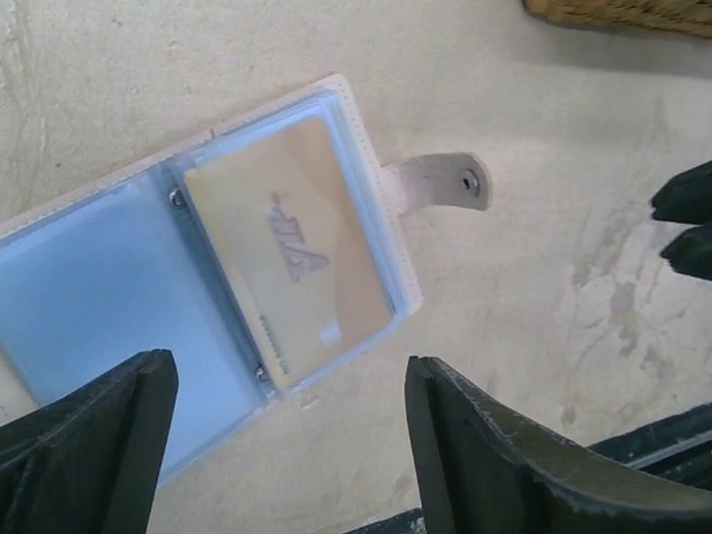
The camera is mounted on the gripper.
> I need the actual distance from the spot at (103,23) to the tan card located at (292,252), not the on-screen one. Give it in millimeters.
95mm.
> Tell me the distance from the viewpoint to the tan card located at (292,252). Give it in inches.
8.1in.
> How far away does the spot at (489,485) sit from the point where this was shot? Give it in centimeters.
8.3cm.
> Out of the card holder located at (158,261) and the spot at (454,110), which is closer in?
The card holder located at (158,261).
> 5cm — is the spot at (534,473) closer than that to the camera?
No.
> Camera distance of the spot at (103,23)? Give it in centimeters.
17.2cm.
